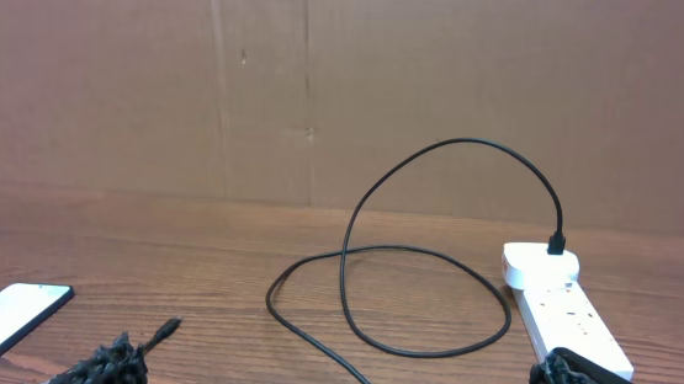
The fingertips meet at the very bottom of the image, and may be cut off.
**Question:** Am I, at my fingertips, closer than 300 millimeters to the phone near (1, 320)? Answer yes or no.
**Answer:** No.

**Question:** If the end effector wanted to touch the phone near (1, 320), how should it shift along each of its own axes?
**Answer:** Left 336 millimeters / down 175 millimeters / forward 231 millimeters.

